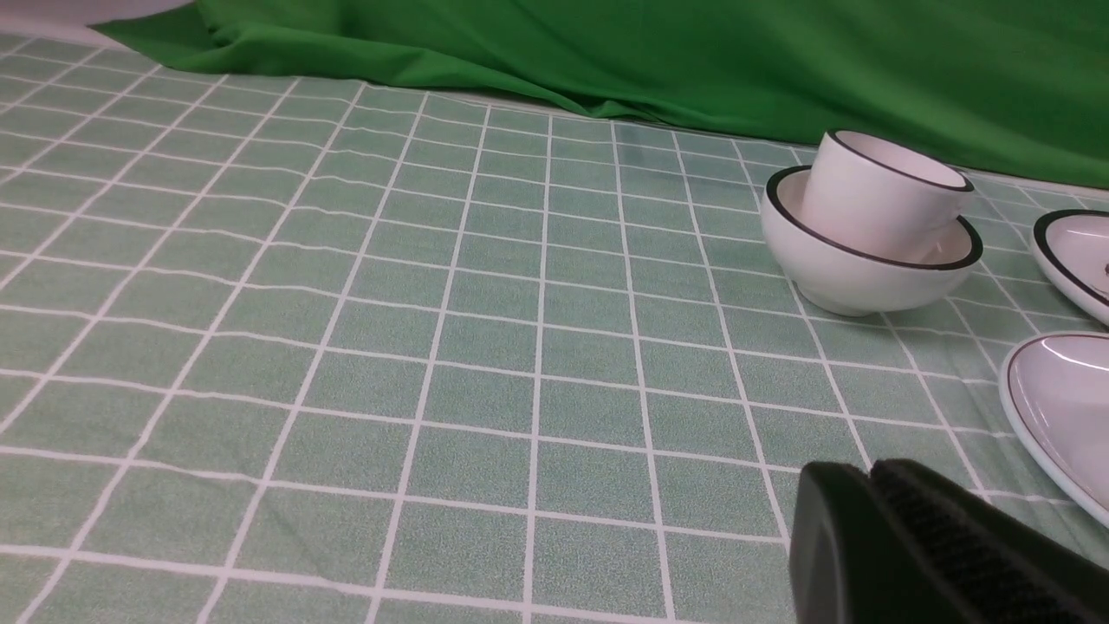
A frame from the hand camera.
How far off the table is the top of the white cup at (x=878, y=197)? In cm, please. 8.9 cm
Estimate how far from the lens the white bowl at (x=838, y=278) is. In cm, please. 38.9 cm
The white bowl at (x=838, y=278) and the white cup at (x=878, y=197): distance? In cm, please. 4.3 cm
